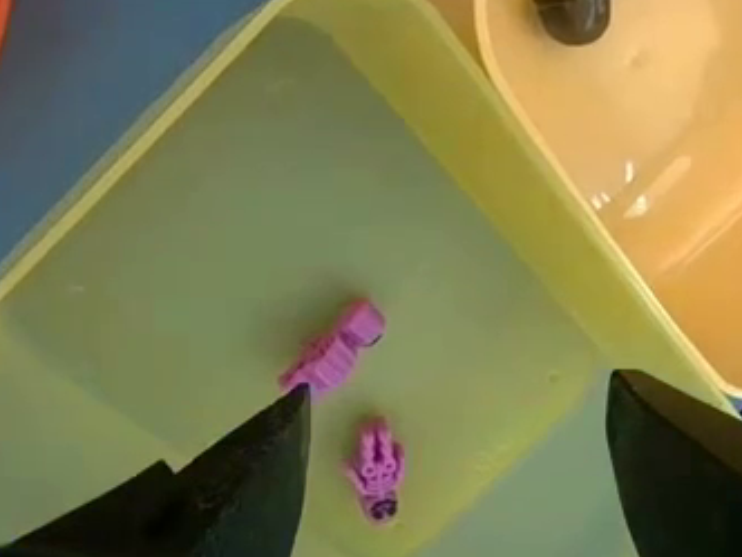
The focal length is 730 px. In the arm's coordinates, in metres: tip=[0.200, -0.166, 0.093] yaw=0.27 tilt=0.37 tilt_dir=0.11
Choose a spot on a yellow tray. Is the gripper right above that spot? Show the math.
Yellow tray: pixel (271, 206)
Going straight down, the gripper lands at: (282, 214)
Error right in the image ≈ -0.003 m
Error up in the image ≈ 0.003 m
Image right, in the arm's axes = (cos(yaw), sin(yaw)) = (cos(0.27), sin(0.27)) = (0.964, 0.267)
Image up, in the arm's axes = (-sin(yaw), cos(yaw)) = (-0.267, 0.964)
Move = error right × image right + error up × image up = -0.003 × (0.964, 0.267) + 0.003 × (-0.267, 0.964) = (-0.004, 0.002) m
Target = tip + move = (0.200, -0.166) + (-0.004, 0.002) = (0.196, -0.164) m
Length of the move = √((-0.004)² + 0.002²) = 0.004 m
Lined up (within 0.02 m)? 0.004 < 0.02, so yes
